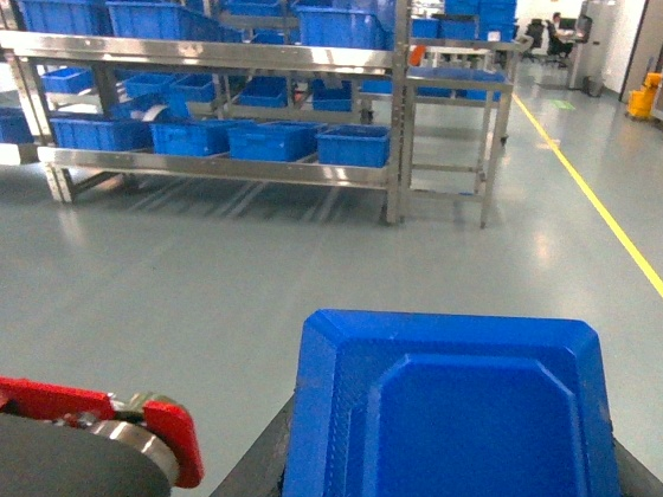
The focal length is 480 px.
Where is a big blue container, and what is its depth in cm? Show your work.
Location: (451, 440)
Edge pixels: (290, 439), (611, 439)
Apparent size = 611 - 290 = 321 px
Actual size ≈ 4.4 cm
Depth = focal length * actual size / apparent size = 480 * 4.4 / 321 = 6.6 cm
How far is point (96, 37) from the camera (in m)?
2.228
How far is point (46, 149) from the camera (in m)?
2.533
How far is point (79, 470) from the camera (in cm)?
35.1
